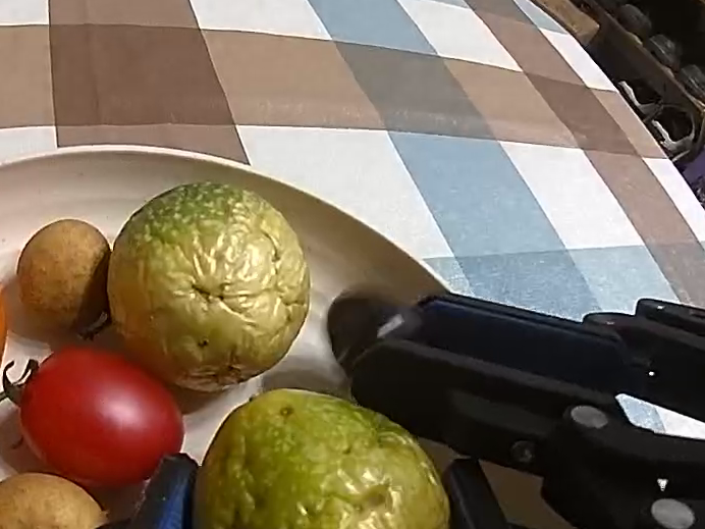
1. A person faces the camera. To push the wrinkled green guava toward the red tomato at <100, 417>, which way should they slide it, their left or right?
right
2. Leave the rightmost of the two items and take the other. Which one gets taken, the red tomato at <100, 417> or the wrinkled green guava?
the red tomato
